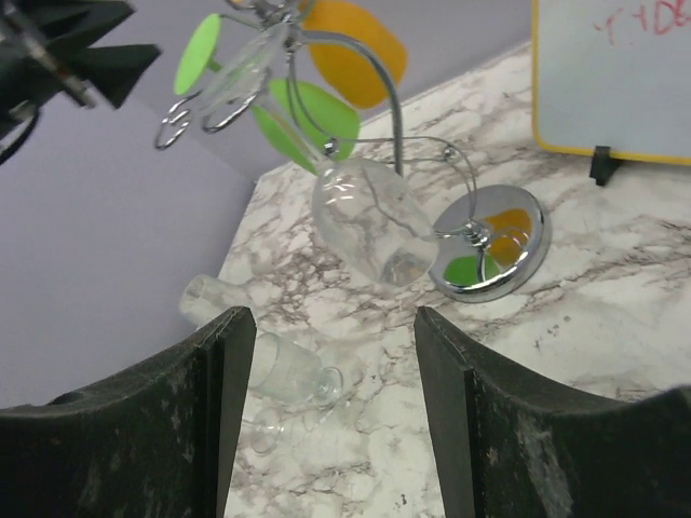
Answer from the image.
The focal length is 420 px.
Tell me the distance between point (194, 183) and point (270, 191). Answer in cm. A rough figure will do. Leave out the unit.
18
Could you estimate how far point (252, 476) is from the camera? Answer in cm. A rough figure will do. Leave out the unit.
56
Hey, which is nearer the camera, point (569, 362) or point (475, 97)?
point (569, 362)
What depth would a depth sensor at the camera report for point (270, 191)? Answer in cm. A rough figure will do. Leave out the unit.
98
Between point (569, 362) and point (475, 97), what's the distance? Answer in cm. A rough figure will do. Leave out the unit.
43
What distance separates point (174, 457) from point (166, 416)? Answer in cm. A rough figure will do. Leave out the unit.
1
By how much does the camera's distance to point (194, 183) exceed its distance to point (166, 416)? Answer in cm. A rough figure will do. Leave out the unit.
92
What's the depth to point (174, 457)? Answer in cm. A rough figure will do. Leave out the unit.
8
